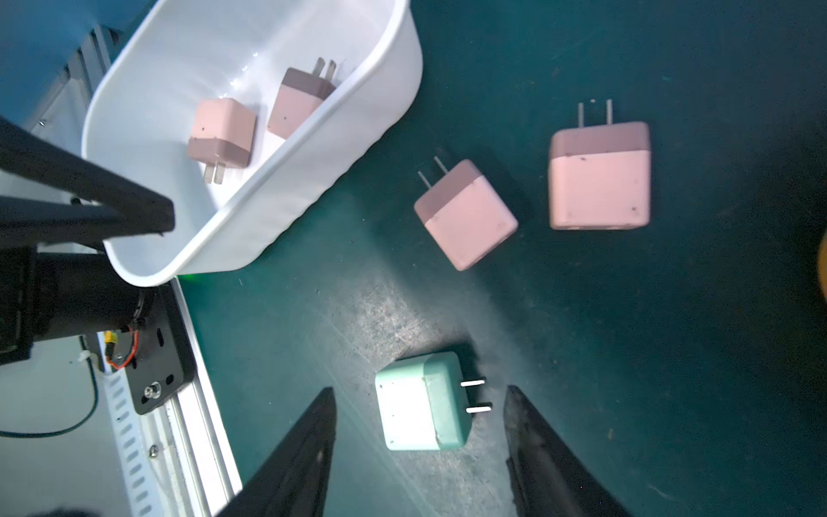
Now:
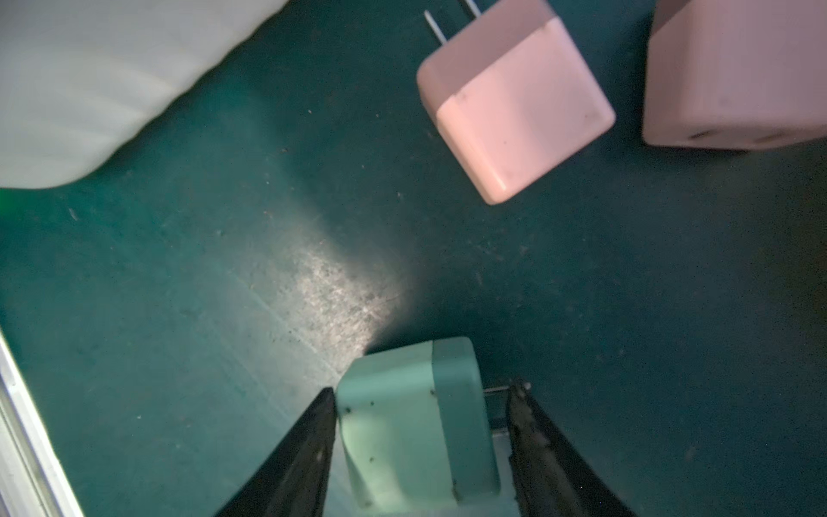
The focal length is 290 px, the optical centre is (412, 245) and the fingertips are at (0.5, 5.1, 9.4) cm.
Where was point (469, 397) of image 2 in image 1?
[445, 382]
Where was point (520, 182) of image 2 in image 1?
[469, 261]
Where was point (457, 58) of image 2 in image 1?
[432, 199]
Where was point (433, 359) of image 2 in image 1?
[427, 361]
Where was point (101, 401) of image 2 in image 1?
[250, 393]
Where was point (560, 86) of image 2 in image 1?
[483, 211]
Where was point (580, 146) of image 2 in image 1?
[497, 240]
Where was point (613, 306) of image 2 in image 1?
[546, 331]
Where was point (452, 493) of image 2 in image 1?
[435, 439]
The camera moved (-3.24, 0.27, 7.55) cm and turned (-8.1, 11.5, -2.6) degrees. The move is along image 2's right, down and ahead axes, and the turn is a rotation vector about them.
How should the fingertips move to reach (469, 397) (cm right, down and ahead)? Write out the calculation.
Match in image 1: (445, 382)
Lens distortion: small
Corrected for the turn = (445, 382) rotated by (8.1, -11.5, 2.6) degrees = (381, 335)
Shift in x = 381 − 469 = -88 px
Pixels from centre = 381 − 412 = -31 px
Depth = (focal length × move right − pixels from centre × move ahead) / shift = (290 × (-3.24) − (-31) × 7.55) / (-88) = (-939.6 − (-234.05)) / (-88) = -705.55 / (-88) = 8.0 cm
Right of the camera ≈ 1.6 cm
Down from the camera ≈ 3.9 cm
From the fingertips = (right, down, depth) − fingertips = (1.6, 3.9, 8.0) − (0.5, 5.1, 9.4) = (1.1, -1.2, -1.4) cm
Between the fingers? maybe
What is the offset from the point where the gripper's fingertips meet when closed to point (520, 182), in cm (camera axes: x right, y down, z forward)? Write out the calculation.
Match in image 1: (469, 261)
Lens distortion: small
Corrected for the turn = (469, 261) rotated by (8.1, -11.5, 2.6) degrees = (410, 221)
Shift in x = 410 − 520 = -110 px
Pixels from centre = 410 − 412 = -2 px
Depth = (focal length × move right − pixels from centre × move ahead) / shift = (290 × (-3.24) − (-2) × 7.55) / (-110) = (-939.6 − (-15.1)) / (-110) = -924.5 / (-110) = 8.4 cm
Right of the camera = (x − centre x) × depth / focal length = (520 − 412) × 8.4 / 290 = 3.1 cm
Down from the camera = (y − centre y) × depth / focal length = (182 − 245) × 8.4 / 290 = -1.8 cm
From the fingertips = (right, down, depth) − fingertips = (3.1, -1.8, 8.4) − (0.5, 5.1, 9.4) = (2.6, -6.9, -1.0) cm
Between the fingers? no
